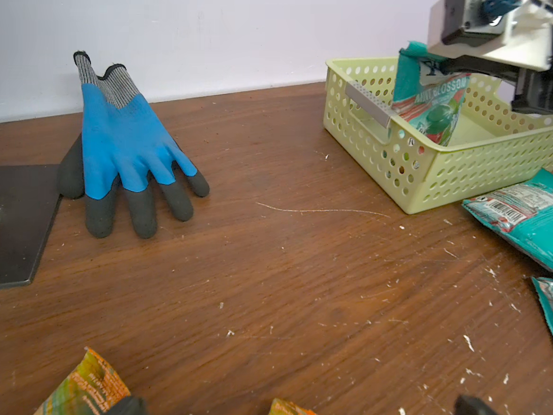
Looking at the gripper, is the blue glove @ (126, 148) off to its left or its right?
left

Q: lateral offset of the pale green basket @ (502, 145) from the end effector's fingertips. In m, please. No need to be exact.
0.21m right

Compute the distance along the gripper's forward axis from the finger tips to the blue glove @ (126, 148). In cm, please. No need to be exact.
about 25cm

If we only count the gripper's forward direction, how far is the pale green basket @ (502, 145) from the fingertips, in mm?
about 264mm

